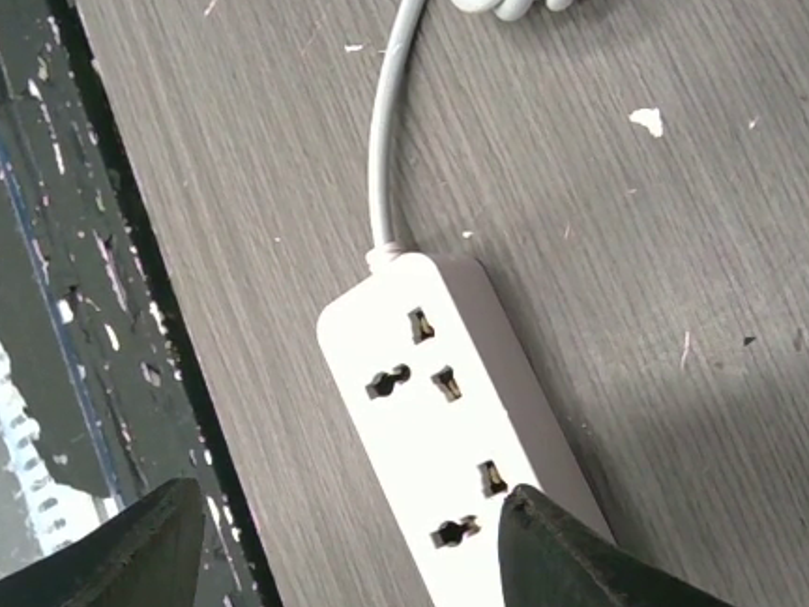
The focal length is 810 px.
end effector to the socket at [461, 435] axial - 6.1 cm
